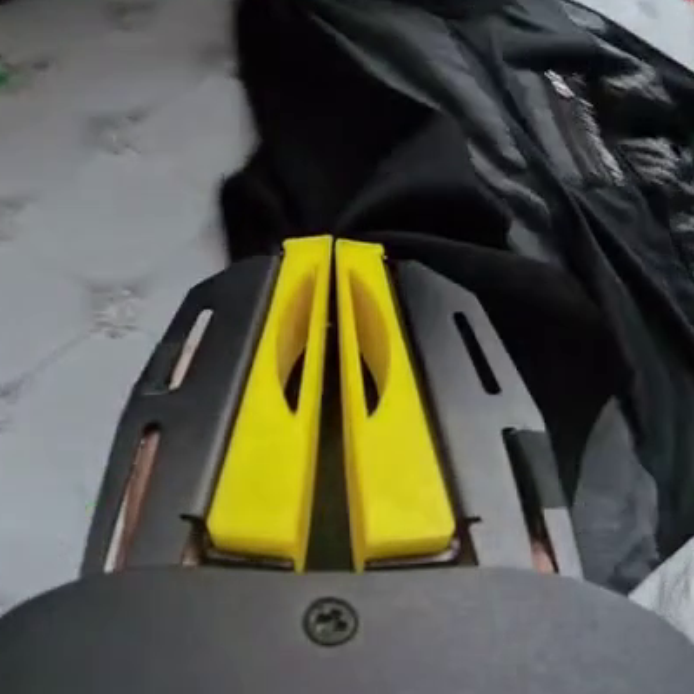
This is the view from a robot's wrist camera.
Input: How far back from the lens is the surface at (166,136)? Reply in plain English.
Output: The depth is 381 mm.
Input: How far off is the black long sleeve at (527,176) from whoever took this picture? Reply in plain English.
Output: Roughly 402 mm.
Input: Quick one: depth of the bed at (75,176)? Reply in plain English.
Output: The depth is 360 mm.
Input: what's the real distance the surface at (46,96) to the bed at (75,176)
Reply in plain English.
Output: I get 103 mm.
